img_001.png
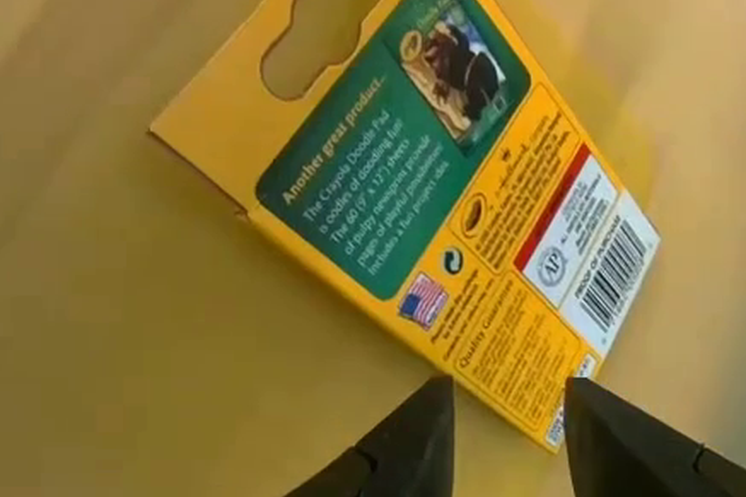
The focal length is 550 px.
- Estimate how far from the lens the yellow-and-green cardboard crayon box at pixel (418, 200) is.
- 4.6 inches
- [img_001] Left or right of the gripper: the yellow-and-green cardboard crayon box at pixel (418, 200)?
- left
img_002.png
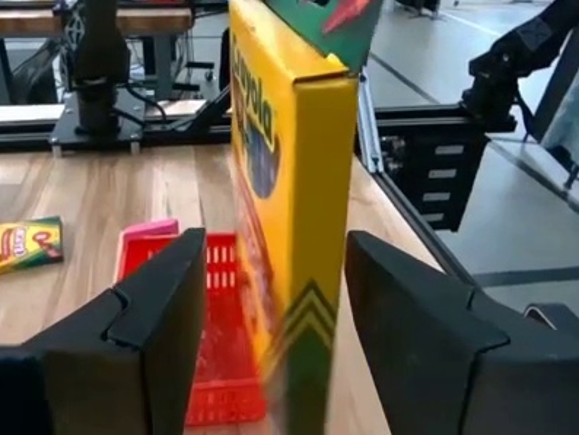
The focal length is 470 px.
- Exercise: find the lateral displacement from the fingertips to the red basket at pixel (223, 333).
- 0.8 inches left
